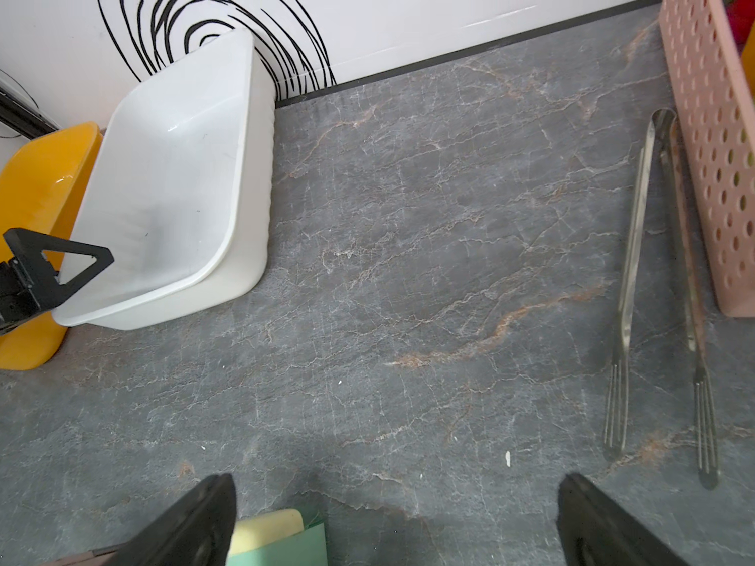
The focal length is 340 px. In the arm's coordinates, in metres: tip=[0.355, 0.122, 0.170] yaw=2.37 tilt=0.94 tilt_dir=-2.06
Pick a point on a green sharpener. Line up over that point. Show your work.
Green sharpener: pixel (276, 557)
Spot straight below the gripper: (479, 475)
Offset right in the image ≈ -0.109 m
Offset up in the image ≈ -0.040 m
Image right, in the arm's axes = (cos(yaw), sin(yaw)) = (cos(2.37), sin(2.37)) = (-0.717, 0.697)
Image up, in the arm's axes = (-sin(yaw), cos(yaw)) = (-0.697, -0.717)
Move = offset right · image right + offset up · image up = -0.109 · (-0.717, 0.697) + (-0.040) · (-0.697, -0.717) = (0.106, -0.047) m
New position = tip + move = (0.355, 0.122) + (0.106, -0.047) = (0.461, 0.075) m
Distance to move = √(0.106² + (-0.047)²) = 0.116 m
Lined up already (within 0.02 m)? 0.116 ≥ 0.02, so no
